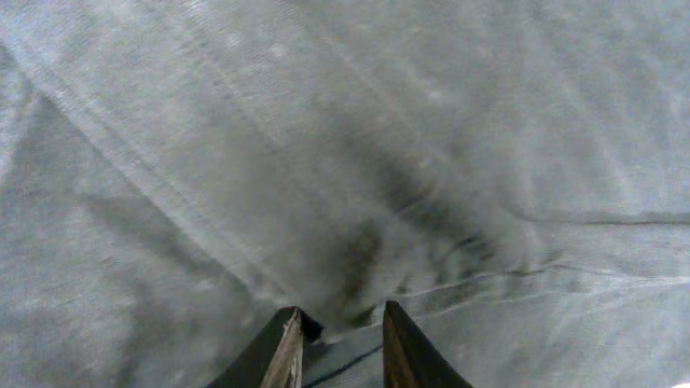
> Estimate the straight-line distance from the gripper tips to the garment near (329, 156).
Approximately 47 millimeters.
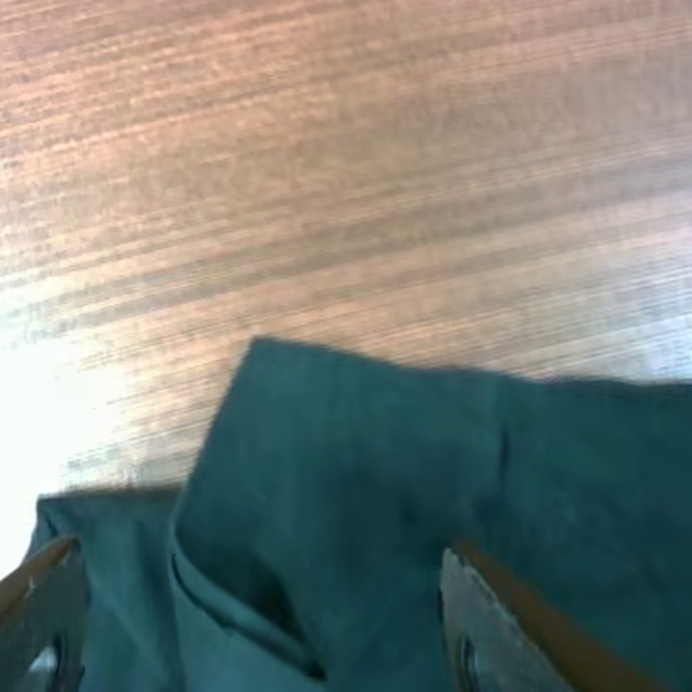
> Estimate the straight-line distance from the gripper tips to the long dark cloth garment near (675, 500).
Approximately 167 millimeters.
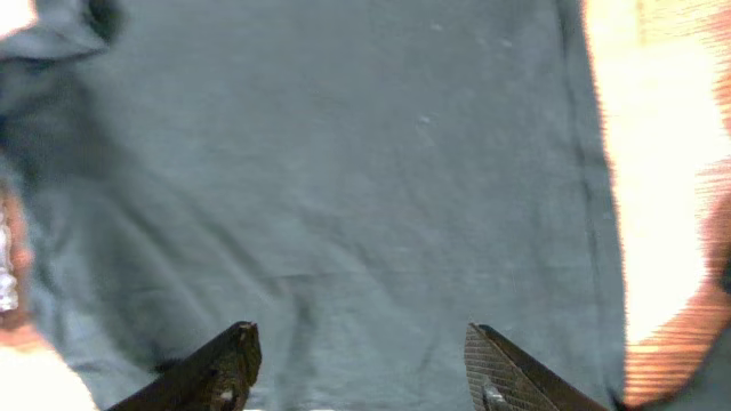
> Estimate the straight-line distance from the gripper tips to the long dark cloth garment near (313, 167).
Approximately 189 millimeters.
